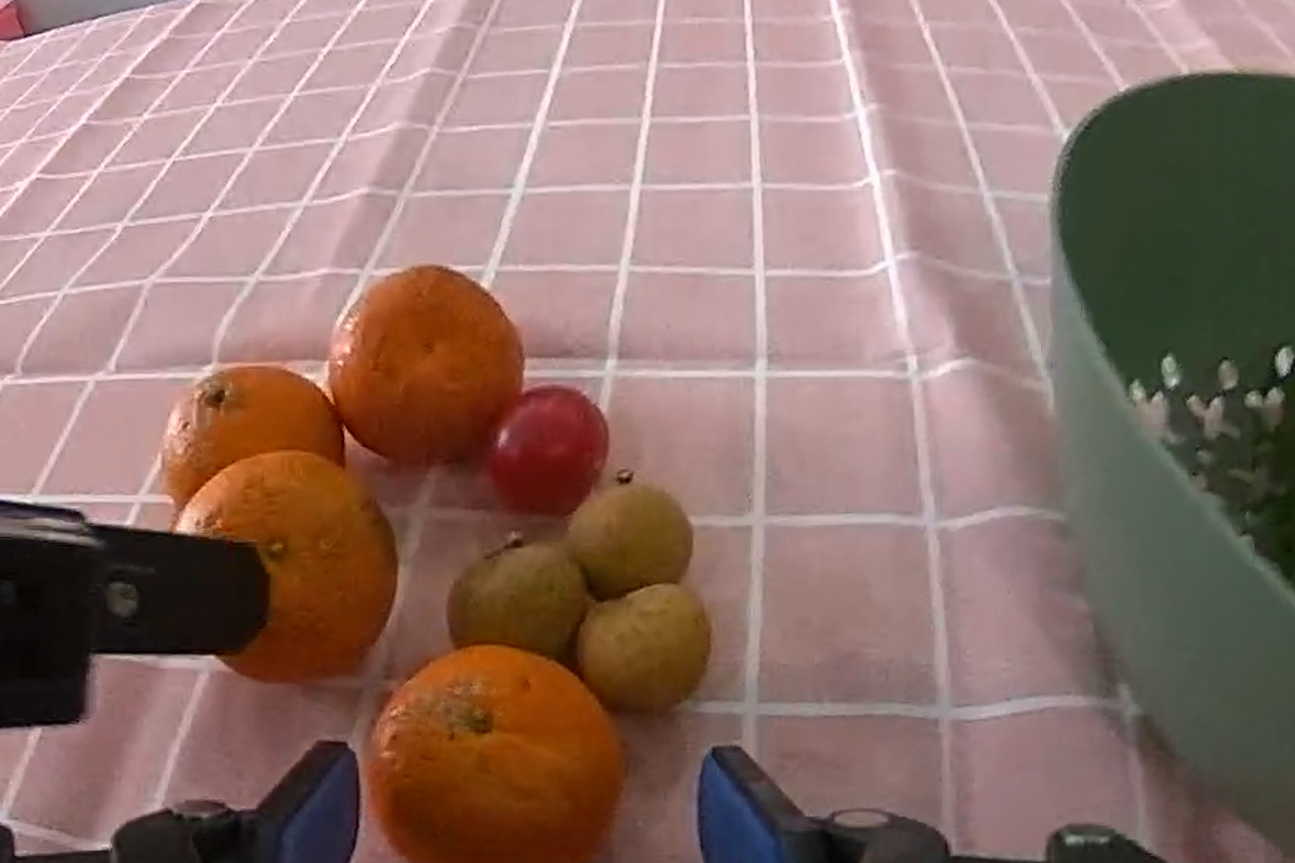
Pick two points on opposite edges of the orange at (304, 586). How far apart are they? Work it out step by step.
Actual size ≈ 4.7 cm
Endpoints: (258, 456), (336, 677)
Apparent size = √((336 - 258)² + (677 - 456)²) = 234 px
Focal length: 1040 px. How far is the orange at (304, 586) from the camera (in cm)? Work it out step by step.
Distance from the camera = focal length · actual size / apparent size = 1040 · 4.7 / 234 = 20.9 cm
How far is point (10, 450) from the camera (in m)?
0.287
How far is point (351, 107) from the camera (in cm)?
39.8
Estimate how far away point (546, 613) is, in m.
0.198
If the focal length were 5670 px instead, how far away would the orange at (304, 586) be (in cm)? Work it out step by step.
Distance from the camera = focal length · actual size / apparent size = 5670 · 4.7 / 234 = 113.9 cm
